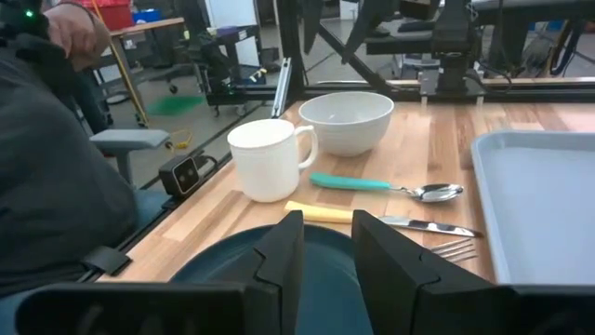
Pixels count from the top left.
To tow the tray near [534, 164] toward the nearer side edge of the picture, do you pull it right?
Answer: yes
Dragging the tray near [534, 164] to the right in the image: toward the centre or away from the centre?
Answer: away from the centre
